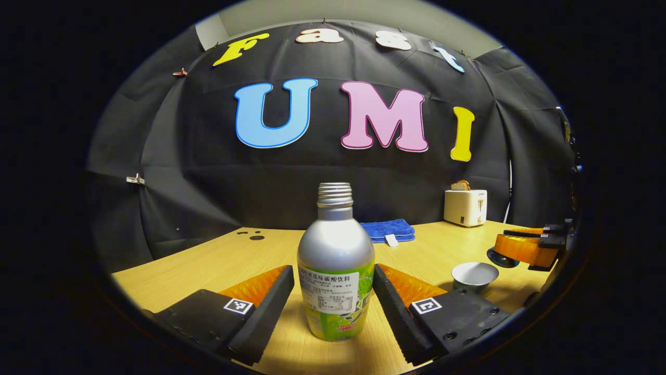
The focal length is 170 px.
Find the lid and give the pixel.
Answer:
(500, 258)

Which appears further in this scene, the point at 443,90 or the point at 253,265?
the point at 443,90

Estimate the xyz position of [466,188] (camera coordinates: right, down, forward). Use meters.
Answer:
(0.567, -0.008, 0.530)

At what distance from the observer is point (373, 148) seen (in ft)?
1.808

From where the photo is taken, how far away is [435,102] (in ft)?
1.700

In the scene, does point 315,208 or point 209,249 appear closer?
point 209,249

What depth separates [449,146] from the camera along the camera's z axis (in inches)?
21.84

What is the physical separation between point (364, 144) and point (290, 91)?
348mm

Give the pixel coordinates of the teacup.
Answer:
(473, 275)

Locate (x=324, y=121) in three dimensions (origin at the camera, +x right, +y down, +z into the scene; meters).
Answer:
(-0.024, -0.267, 0.518)

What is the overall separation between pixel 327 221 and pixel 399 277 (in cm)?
8.1

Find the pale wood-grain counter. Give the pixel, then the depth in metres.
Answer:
(218,260), 0.321 metres

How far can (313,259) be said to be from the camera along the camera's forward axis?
10.2cm

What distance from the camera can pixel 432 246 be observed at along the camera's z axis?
0.399 m

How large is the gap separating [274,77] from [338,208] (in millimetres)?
658

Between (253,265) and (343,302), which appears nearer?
(343,302)

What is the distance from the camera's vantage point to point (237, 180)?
1.810ft

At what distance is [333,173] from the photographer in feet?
1.859

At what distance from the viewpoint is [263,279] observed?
11.0 cm

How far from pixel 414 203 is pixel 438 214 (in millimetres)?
148

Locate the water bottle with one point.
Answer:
(335,271)
